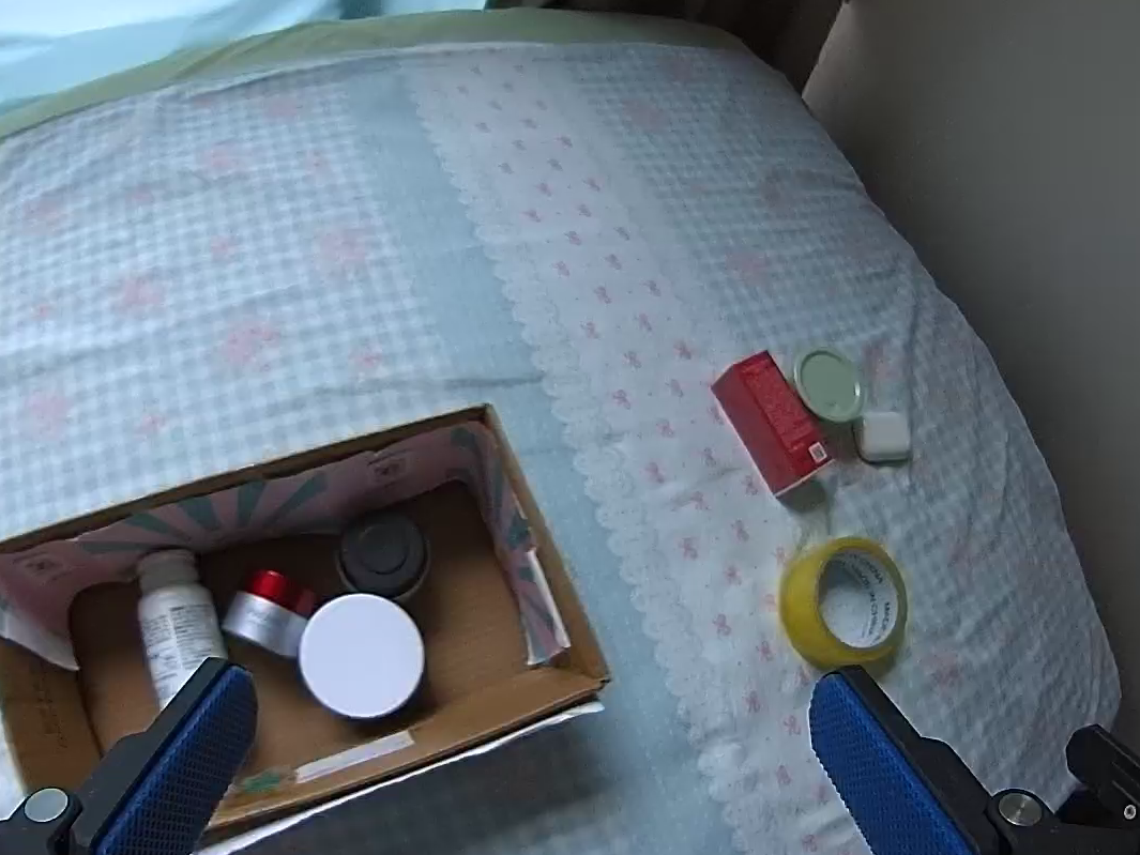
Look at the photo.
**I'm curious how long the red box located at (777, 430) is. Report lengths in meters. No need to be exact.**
0.10 m

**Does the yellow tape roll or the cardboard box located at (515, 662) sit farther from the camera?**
The yellow tape roll

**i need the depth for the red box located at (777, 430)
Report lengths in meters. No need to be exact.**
0.47 m

